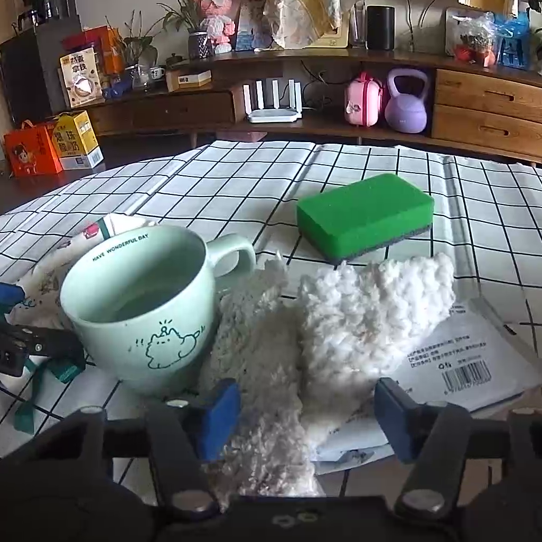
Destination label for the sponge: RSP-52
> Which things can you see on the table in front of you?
I can see a mug, a sponge, fluffy white fabric and a plastic package with a barcode.
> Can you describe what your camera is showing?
My gripper is over a table with a few household items on it, and a wooden cabinet holding assorted things stands in the background.
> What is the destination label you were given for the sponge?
The destination label for the sponge is RSP-52.
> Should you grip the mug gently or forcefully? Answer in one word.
Gently
> Quick one: depth of the checked tablecloth near (502, 199) (cm)? Just the number.
37.7
> The object near (370, 316) is how far from the camera (cm)? Just the number.
15.6
